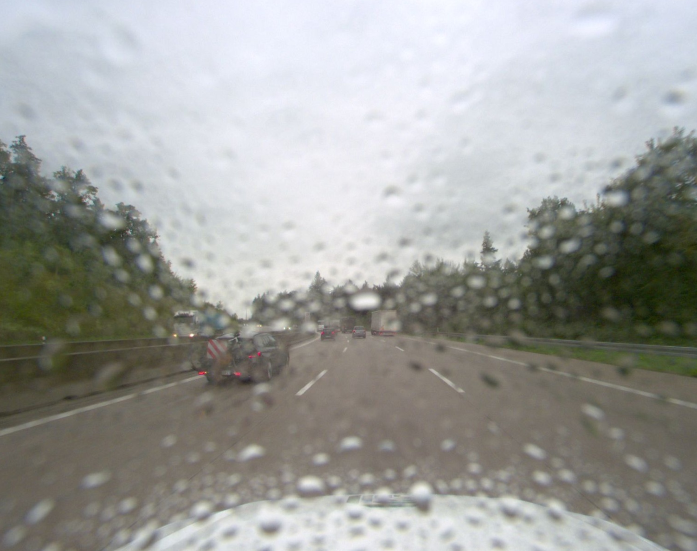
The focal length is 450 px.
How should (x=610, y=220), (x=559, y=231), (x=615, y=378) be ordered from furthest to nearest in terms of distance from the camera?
(x=559, y=231) → (x=610, y=220) → (x=615, y=378)

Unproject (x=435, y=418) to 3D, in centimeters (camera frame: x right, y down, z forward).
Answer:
(146, 233, 718)

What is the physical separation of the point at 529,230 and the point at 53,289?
53749 mm

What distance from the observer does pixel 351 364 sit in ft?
58.5

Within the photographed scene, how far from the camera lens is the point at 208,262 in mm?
10583

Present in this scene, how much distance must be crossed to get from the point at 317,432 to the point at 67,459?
304 centimetres

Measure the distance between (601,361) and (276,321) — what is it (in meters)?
13.3

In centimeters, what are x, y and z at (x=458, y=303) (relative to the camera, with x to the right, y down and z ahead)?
(1777, 459, 7091)

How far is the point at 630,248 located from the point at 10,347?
99.1 feet

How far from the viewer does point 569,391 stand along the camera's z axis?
9496 millimetres

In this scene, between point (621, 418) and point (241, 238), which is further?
point (241, 238)

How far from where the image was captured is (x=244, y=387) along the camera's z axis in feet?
34.9

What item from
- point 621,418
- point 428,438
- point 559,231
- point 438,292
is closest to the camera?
point 428,438

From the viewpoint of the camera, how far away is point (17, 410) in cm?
880

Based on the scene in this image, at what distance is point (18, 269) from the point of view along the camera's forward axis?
54.7 m

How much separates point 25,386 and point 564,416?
10216mm

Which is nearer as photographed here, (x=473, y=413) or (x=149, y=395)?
(x=473, y=413)

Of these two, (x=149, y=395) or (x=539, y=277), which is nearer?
(x=149, y=395)

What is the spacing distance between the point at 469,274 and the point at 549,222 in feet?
131

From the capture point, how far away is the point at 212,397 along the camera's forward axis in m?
10.3

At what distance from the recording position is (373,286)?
6791 cm

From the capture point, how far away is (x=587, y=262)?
86.7 ft

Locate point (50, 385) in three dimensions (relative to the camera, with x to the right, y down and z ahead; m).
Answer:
(-6.38, 2.38, 9.97)
